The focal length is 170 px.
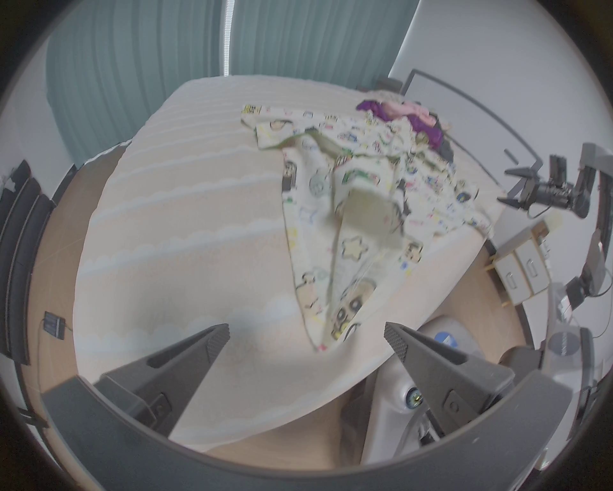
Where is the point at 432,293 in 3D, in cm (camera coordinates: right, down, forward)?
(14.6, 5.5, 15.9)

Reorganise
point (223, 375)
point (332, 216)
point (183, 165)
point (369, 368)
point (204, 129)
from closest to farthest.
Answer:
point (223, 375) → point (369, 368) → point (332, 216) → point (183, 165) → point (204, 129)

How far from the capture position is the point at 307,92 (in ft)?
1.818

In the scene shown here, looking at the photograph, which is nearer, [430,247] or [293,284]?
[293,284]

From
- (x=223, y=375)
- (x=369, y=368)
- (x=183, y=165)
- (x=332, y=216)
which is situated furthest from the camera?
(x=183, y=165)

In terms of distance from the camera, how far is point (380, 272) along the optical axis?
14.2 cm

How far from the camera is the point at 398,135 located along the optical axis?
363 mm

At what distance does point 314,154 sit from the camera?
207 millimetres

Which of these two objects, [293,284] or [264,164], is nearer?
[293,284]

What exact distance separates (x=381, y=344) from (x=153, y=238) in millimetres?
228

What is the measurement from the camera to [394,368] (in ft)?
0.837

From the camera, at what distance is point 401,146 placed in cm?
33.7

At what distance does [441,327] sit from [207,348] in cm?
48.9

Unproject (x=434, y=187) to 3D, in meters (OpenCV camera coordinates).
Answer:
(0.271, -0.124, 0.285)

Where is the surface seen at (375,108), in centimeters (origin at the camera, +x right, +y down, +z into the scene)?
(29.3, -57.2, 53.8)

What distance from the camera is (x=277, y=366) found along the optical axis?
9.7 cm

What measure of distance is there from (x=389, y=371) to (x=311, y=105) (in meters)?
0.738

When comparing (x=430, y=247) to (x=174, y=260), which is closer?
(x=174, y=260)

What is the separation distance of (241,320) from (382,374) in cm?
33.2

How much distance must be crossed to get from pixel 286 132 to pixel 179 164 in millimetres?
169

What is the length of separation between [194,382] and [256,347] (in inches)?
2.03

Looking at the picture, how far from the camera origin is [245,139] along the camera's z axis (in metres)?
0.243

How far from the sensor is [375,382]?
10.53 inches
